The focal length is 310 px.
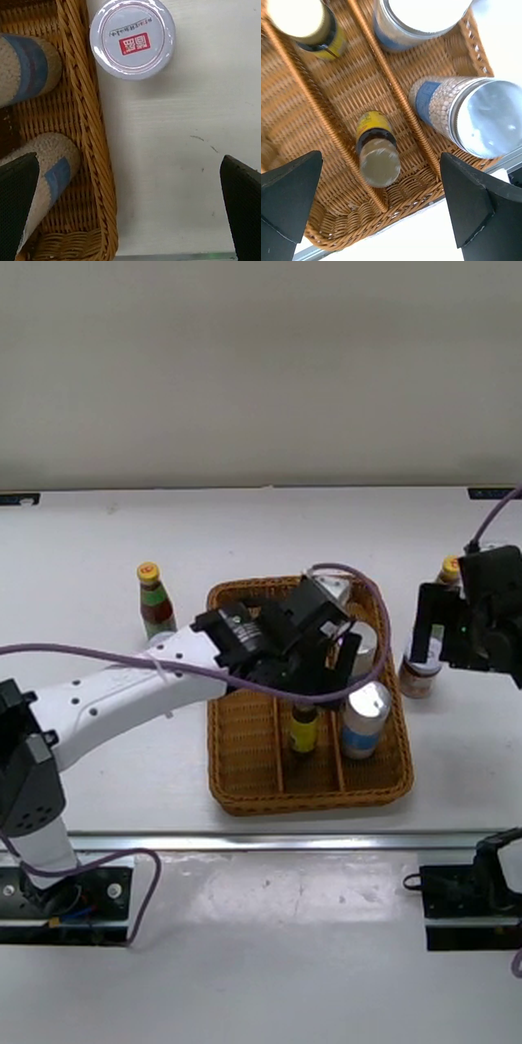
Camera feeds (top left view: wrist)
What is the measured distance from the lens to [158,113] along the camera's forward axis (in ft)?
1.055

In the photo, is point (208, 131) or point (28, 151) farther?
point (208, 131)

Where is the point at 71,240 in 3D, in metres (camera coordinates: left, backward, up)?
(0.065, -0.342, -0.122)

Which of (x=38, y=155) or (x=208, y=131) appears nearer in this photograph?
(x=38, y=155)

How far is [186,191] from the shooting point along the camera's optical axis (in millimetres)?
341

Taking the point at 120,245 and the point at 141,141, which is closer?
the point at 141,141

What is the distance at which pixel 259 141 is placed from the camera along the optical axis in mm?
317

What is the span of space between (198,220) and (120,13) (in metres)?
0.245

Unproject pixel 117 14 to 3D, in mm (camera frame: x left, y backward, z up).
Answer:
(9, -211, 80)

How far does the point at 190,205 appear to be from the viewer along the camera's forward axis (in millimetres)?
345

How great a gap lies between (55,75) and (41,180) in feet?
0.344

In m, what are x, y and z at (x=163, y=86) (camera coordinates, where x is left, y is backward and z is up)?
(-0.034, -0.314, 0.045)

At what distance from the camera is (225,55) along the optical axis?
11.77 inches

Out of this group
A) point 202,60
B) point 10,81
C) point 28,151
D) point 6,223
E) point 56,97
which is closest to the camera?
point 6,223

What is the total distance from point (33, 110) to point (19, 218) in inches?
8.54

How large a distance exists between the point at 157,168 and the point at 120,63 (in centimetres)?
15.3

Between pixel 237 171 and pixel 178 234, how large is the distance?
0.257 m

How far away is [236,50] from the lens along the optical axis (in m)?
0.297

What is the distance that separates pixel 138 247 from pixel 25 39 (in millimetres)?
260

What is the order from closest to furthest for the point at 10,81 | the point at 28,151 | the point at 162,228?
1. the point at 10,81
2. the point at 28,151
3. the point at 162,228

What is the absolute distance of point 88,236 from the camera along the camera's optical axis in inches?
13.51

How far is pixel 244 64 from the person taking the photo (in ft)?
0.981

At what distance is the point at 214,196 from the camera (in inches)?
13.33
